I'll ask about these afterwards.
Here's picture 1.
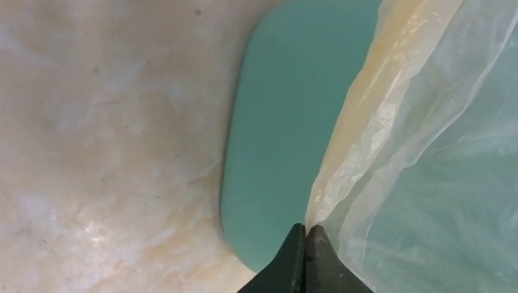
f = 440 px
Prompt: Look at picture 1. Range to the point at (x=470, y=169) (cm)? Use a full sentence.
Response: The estimated depth of the point at (x=470, y=169) from the camera is 22.1 centimeters.

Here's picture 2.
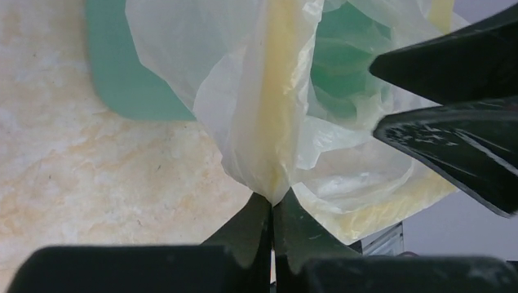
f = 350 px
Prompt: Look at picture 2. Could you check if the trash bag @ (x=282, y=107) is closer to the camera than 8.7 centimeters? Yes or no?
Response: No

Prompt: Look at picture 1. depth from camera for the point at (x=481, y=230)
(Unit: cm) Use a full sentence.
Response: The range from the camera to the point at (x=481, y=230) is 21.9 centimeters.

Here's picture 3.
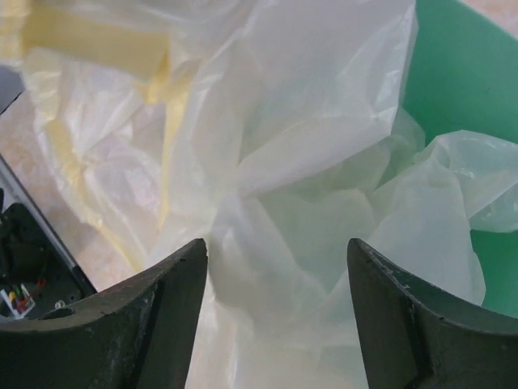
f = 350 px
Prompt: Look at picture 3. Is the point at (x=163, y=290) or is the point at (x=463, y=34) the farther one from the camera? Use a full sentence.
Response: As for the point at (x=163, y=290) and the point at (x=463, y=34), the farther away is the point at (x=463, y=34).

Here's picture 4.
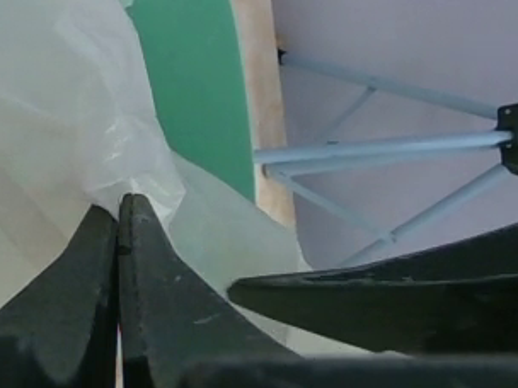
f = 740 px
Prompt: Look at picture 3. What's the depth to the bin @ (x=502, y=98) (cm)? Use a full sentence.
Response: In camera coordinates, the bin @ (x=502, y=98) has a depth of 22.3 centimeters.

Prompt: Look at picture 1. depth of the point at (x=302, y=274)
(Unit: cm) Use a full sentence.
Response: Along the camera's viewing axis, the point at (x=302, y=274) is 9.9 centimeters out.

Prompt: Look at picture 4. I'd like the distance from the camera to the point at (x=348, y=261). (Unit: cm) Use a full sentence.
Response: From the lens, the point at (x=348, y=261) is about 88.9 centimeters away.

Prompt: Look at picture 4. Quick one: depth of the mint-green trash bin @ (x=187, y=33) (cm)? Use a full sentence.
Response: The camera is separated from the mint-green trash bin @ (x=187, y=33) by 34.7 centimeters.

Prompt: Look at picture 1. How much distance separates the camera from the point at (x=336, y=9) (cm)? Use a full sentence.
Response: In camera coordinates, the point at (x=336, y=9) has a depth of 23.2 centimeters.

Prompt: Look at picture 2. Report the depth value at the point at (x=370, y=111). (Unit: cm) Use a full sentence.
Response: Seen from the camera, the point at (x=370, y=111) lies at a depth of 29.8 centimeters.

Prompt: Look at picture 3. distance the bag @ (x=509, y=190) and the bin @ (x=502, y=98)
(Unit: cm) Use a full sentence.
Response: The 3D distance between the bag @ (x=509, y=190) and the bin @ (x=502, y=98) comes to 6.7 centimeters.

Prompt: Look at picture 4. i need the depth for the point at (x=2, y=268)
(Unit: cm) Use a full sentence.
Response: In camera coordinates, the point at (x=2, y=268) has a depth of 17.2 centimeters.

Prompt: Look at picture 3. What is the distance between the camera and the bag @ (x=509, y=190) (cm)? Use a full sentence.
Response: From the lens, the bag @ (x=509, y=190) is about 20.3 centimeters away.

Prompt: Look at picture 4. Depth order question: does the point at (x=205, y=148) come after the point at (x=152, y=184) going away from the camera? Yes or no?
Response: Yes

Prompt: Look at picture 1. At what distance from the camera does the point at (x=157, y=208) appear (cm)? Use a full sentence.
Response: The distance from the camera to the point at (x=157, y=208) is 24.4 centimeters.

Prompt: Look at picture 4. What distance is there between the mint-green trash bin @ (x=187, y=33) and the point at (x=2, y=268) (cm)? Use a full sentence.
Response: Taking depth into account, the mint-green trash bin @ (x=187, y=33) and the point at (x=2, y=268) are 20.1 centimeters apart.

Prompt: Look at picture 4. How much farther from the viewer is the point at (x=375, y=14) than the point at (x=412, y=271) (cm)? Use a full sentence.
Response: Subtracting the depth of the point at (x=412, y=271) from that of the point at (x=375, y=14) gives 62.6 centimeters.

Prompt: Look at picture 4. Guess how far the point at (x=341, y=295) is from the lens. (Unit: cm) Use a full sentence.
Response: The point at (x=341, y=295) sits 24.3 centimeters from the camera.

